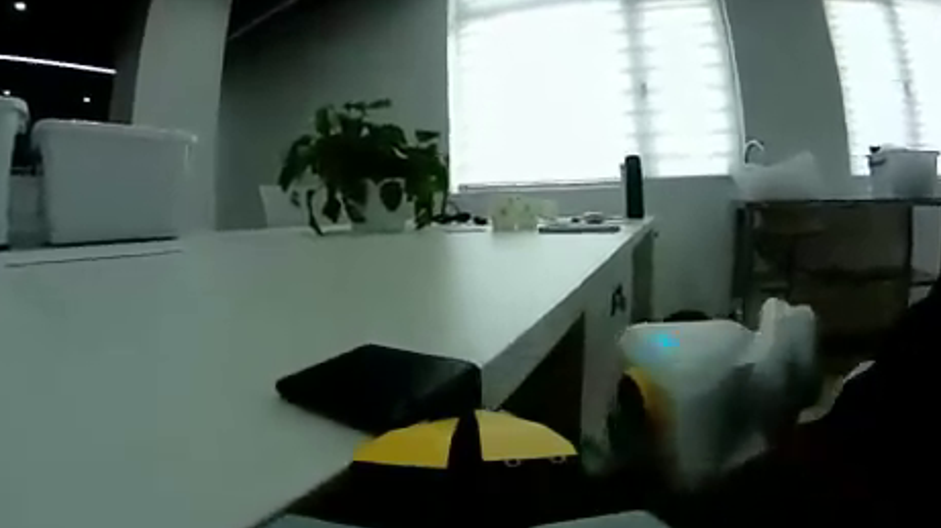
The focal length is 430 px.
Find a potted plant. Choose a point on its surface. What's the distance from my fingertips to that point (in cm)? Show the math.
Where the fingertips would meet: at (456, 373), depth ≈ 12.4 cm
Potted plant: at (376, 174), depth ≈ 97.4 cm
Ahead = object depth − fingertip depth = 97.4 − 12.4 = 85.0 cm
Right of the fingertips ≈ -19.9 cm
Down from the fingertips ≈ -12.7 cm
Straight-line distance = √(ahead² + right² + down²) = √(85.0² + (-19.9)² + (-12.7)²) = 88.2 cm
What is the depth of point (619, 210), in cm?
218.9
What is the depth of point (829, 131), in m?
1.64
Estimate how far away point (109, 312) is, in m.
0.20
